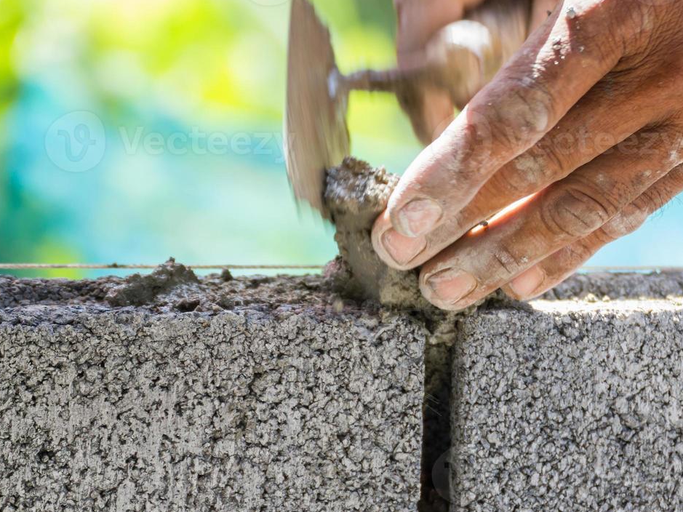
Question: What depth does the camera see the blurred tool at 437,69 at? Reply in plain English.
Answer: The range from the camera to the blurred tool at 437,69 is 31.7 centimeters.

